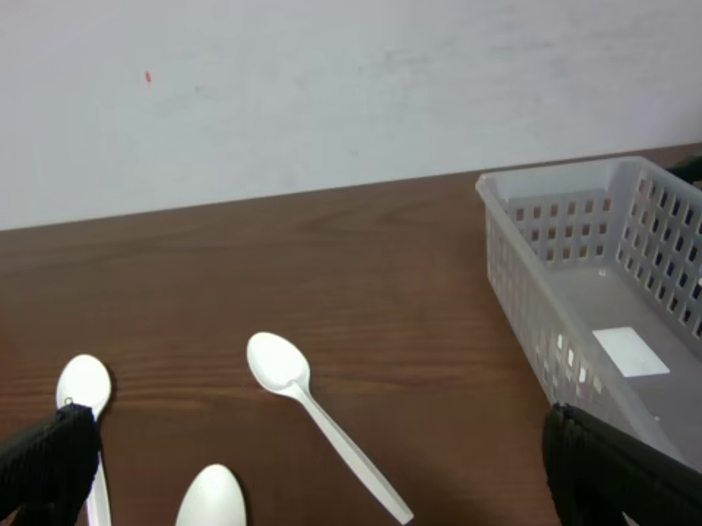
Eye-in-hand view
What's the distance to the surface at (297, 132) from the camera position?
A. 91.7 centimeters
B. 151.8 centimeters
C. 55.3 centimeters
C.
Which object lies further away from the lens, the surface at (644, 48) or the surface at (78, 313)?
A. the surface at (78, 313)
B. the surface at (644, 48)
B.
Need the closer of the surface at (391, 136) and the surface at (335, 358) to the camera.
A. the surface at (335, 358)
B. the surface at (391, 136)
A.
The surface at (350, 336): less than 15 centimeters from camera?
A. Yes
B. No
B.
